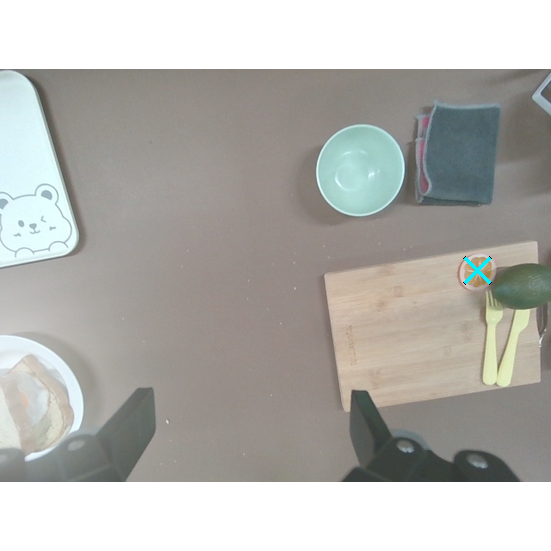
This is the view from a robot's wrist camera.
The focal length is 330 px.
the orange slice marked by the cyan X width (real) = 5.9 cm
